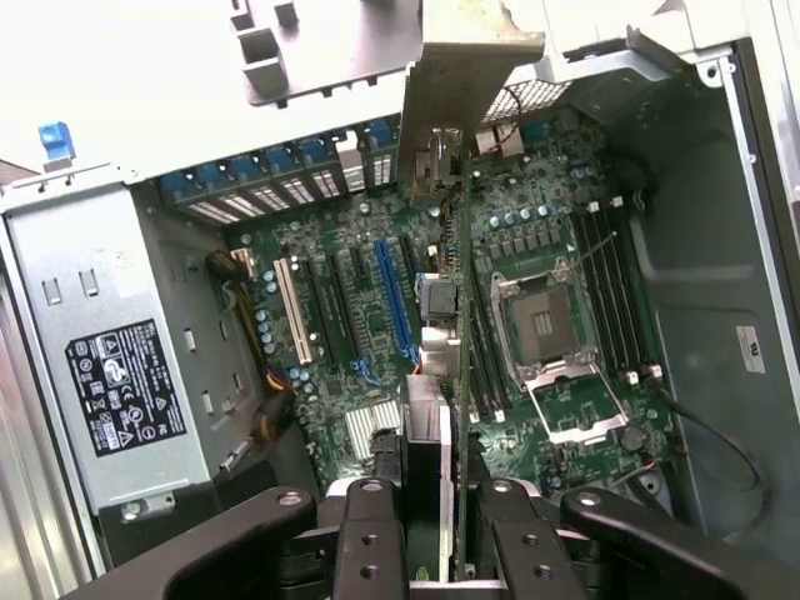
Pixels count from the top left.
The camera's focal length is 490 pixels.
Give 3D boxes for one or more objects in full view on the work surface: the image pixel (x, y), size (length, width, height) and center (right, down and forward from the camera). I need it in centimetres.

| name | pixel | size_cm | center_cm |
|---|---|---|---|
| gray plastic part | [264, 70] | [3.5, 2.9, 4.2] | [-10.9, -19.1, 39.8] |

